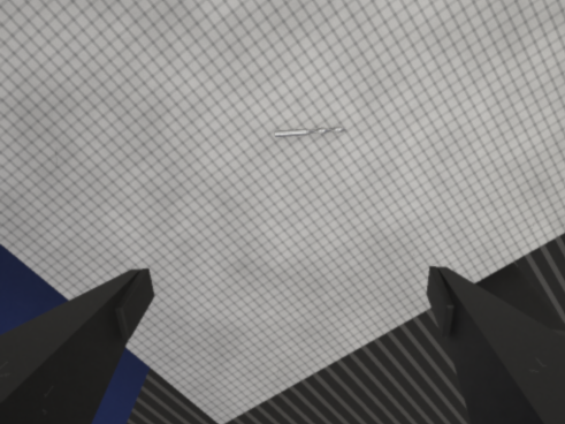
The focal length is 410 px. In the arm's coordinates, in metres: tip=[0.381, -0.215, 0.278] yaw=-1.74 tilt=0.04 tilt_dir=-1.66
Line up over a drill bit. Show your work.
Drill bit: at (307, 131)
Spot straight below the gripper: (297, 112)
Error right in the image ≈ 0.009 m
Error up in the image ≈ -0.016 m
Image right, in the arm's axes = (cos(yaw), sin(yaw)) = (cos(-1.74), sin(-1.74)) = (-0.168, -0.986)
Image up, in the arm's axes = (-sin(yaw), cos(yaw)) = (0.986, -0.168)
Move = error right × image right + error up × image up = 0.009 × (-0.168, -0.986) + (-0.016) × (0.986, -0.168) = (-0.017, -0.006) m
New position = tip + move = (0.381, -0.215) + (-0.017, -0.006) = (0.364, -0.221) m
Distance to move = √((-0.017)² + (-0.006)²) = 0.018 m
Already lined up (within 0.02 m)? 0.018 < 0.02, so yes
